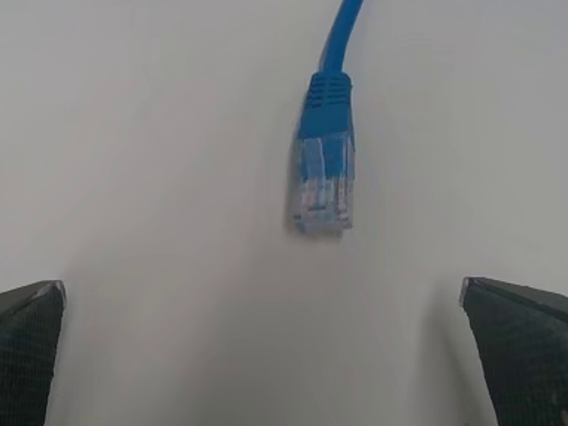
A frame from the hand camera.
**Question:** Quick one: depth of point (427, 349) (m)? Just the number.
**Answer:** 0.115

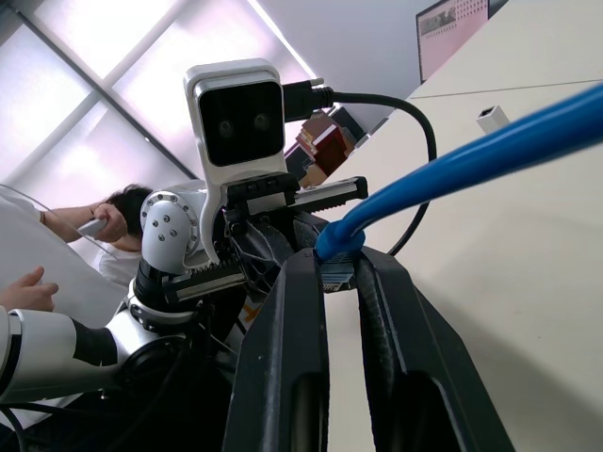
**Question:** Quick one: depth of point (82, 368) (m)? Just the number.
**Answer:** 0.312

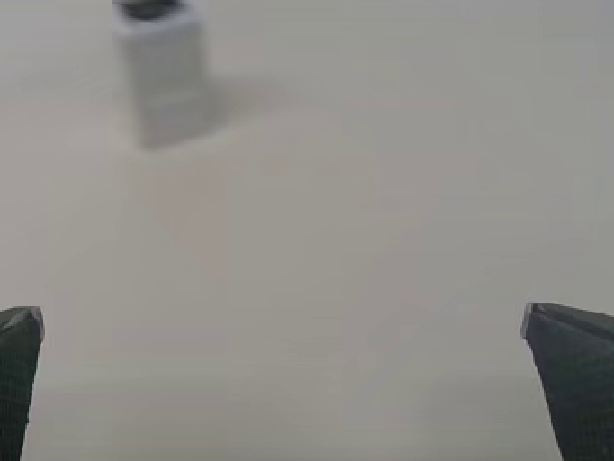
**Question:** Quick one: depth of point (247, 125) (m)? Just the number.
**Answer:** 0.188

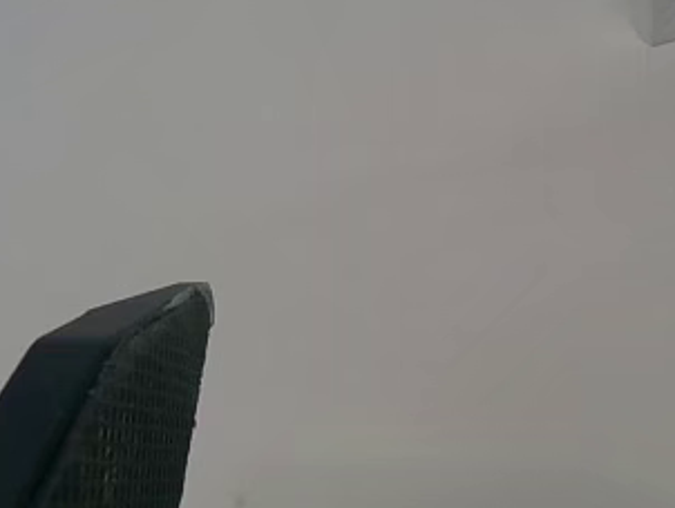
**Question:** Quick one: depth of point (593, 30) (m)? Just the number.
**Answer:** 0.238

